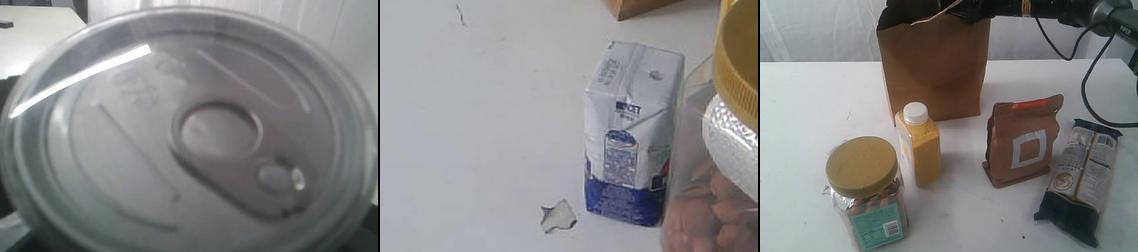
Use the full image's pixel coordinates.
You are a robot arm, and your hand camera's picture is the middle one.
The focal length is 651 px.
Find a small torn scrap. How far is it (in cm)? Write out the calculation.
Location: (552, 218)
Opposite edges: (541, 224), (573, 211)
Size in the image = sqrt((573 - 541)**2 + (224 - 211)**2) = 35 px
Real size ~ 2.0 cm
Distance from the camera = focal length * real size / size in the image = 651 * 2.0 / 35 = 37.2 cm
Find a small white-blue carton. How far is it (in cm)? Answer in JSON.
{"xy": [631, 129], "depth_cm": 32.7}
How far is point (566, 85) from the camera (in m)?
0.46
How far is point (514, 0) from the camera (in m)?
0.53
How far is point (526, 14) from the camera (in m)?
0.52
